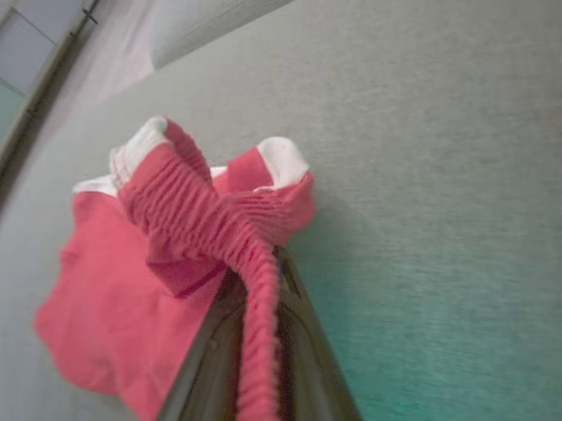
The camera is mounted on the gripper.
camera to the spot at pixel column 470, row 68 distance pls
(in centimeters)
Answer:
around 15.9 cm
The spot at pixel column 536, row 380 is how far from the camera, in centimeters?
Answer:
around 9.9 cm
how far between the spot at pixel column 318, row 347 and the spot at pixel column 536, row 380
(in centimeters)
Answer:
around 9.2 cm
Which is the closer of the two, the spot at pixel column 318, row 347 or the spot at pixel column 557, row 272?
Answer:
the spot at pixel column 318, row 347
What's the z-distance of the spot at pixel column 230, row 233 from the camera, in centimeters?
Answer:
around 8.9 cm
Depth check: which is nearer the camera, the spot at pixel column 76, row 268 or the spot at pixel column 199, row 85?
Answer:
the spot at pixel column 76, row 268
